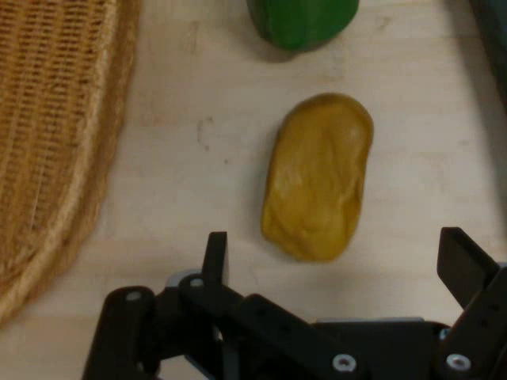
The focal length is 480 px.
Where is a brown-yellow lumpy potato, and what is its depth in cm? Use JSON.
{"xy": [318, 176], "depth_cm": 26.0}
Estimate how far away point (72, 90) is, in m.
0.336
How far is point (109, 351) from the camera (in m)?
0.107
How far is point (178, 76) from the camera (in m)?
0.334
